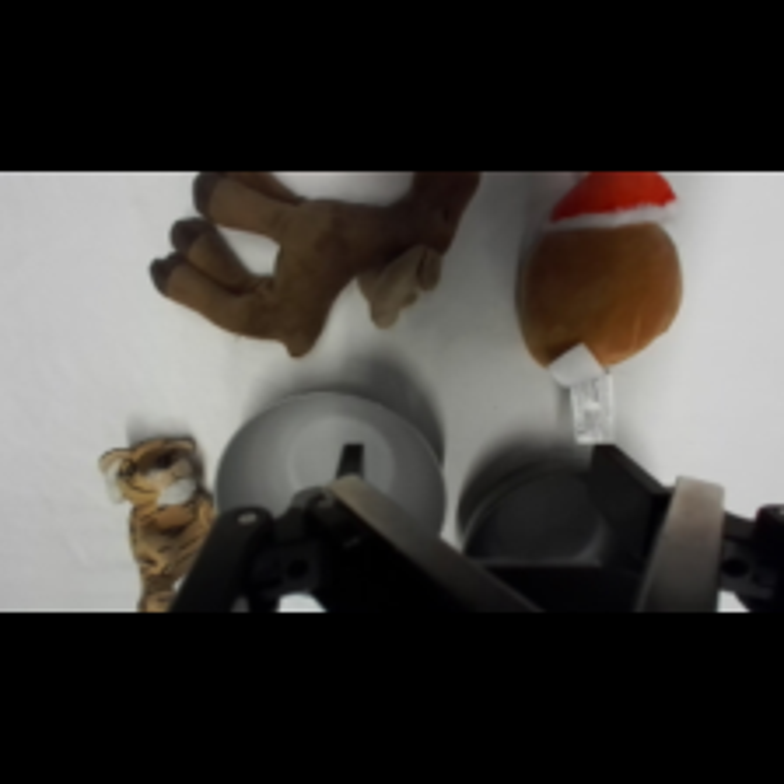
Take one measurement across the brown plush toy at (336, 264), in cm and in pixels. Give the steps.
Actual size: about 19.6 cm
Edge pixels: (155, 264), (439, 264)
Size in the image = 439 - 155 = 284 px
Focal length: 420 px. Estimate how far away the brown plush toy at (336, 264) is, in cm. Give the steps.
Depth = focal length * actual size / size in the image = 420 * 19.6 / 284 = 29.0 cm
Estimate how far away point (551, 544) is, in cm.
38.8
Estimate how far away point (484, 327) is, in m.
0.335
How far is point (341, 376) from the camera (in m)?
0.348
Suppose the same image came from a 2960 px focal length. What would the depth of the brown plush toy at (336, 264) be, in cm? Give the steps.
Depth = focal length * actual size / size in the image = 2960 * 19.6 / 284 = 204.3 cm
